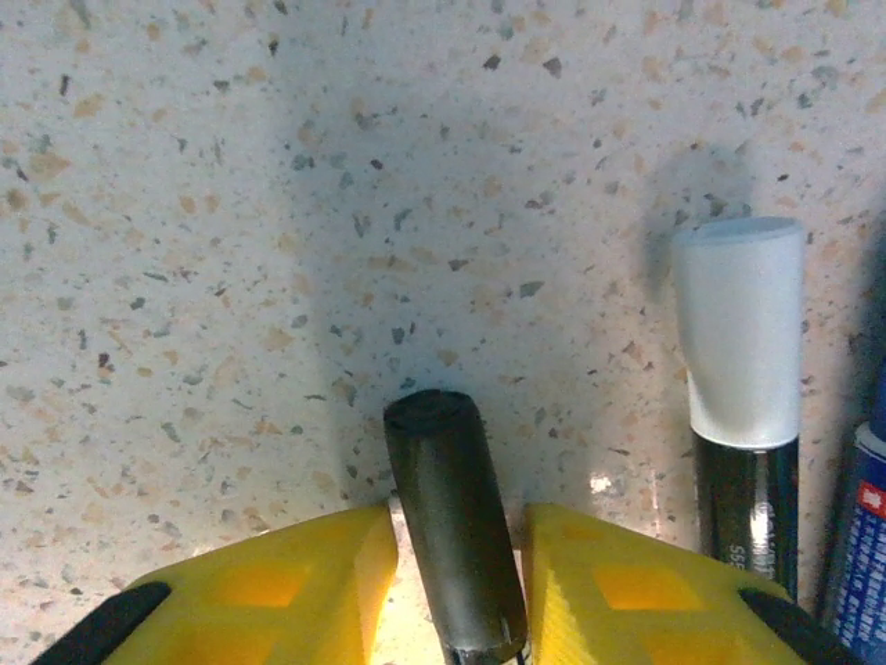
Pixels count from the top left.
Moving the blue cap near column 878, row 421 the least distance sideways to touch a side border, which border, right or left, would it touch?
Answer:
Right.
To start with the leftmost of the two items in the image, which should the arm pick up, the blue cap near column 878, row 421 or the white cap near column 737, row 266?
Answer:
The white cap.
